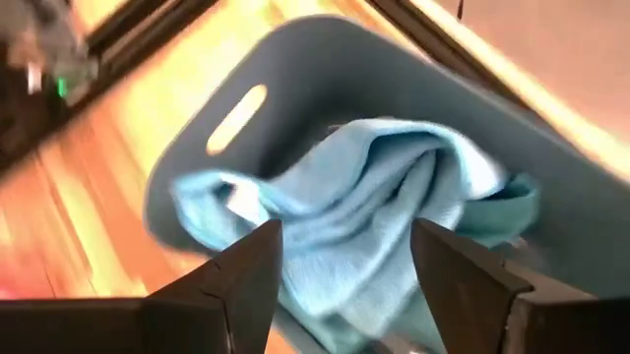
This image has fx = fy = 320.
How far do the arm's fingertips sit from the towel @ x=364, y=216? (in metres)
Roughly 0.087 m.
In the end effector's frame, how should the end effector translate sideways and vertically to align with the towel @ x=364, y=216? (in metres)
0.016 m to the right, 0.035 m down.
